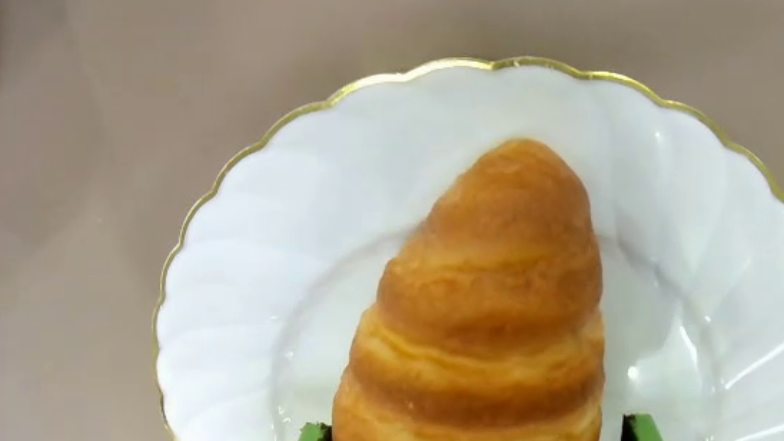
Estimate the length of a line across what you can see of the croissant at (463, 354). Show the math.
Actual size ≈ 6.0 cm
Opposite edges: (361, 321), (600, 398)
Apparent size = √((600 - 361)² + (398 - 321)²) = 251 px
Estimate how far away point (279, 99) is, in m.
0.13
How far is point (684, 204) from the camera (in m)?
0.12
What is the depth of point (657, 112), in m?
0.11
